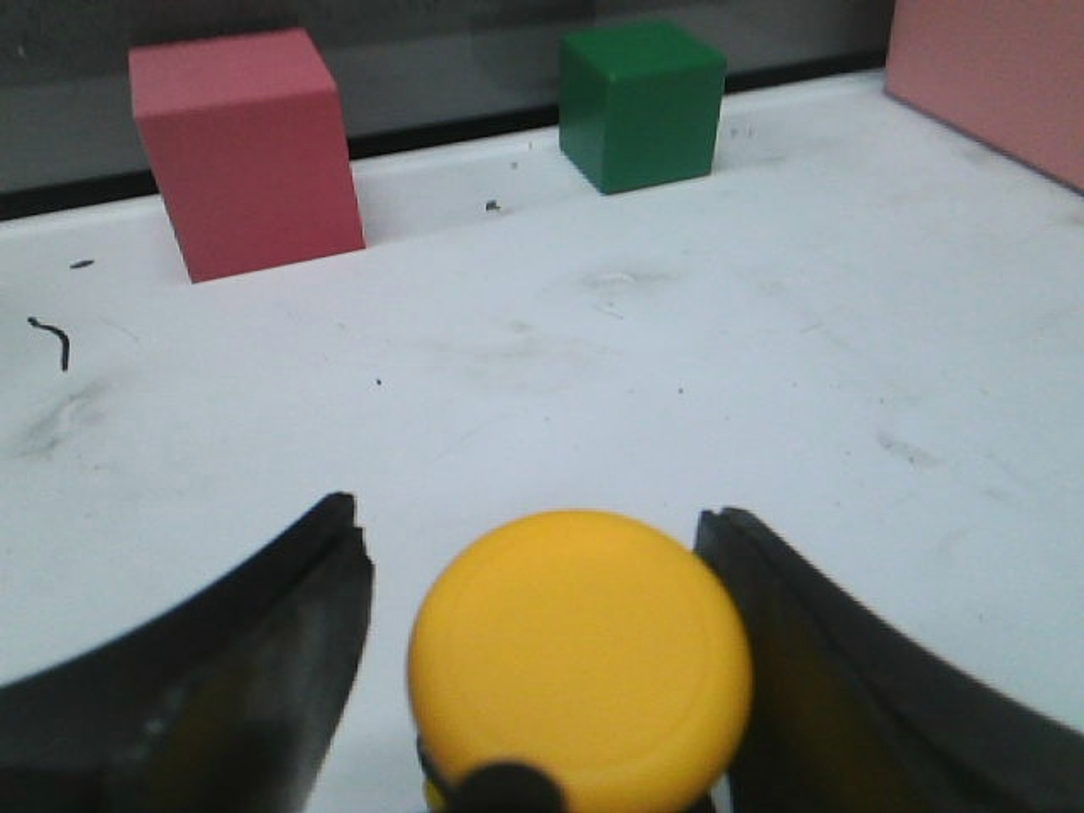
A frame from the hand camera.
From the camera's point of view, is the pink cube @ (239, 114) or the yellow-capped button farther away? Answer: Comparing the pink cube @ (239, 114) and the yellow-capped button, the more distant object is the pink cube.
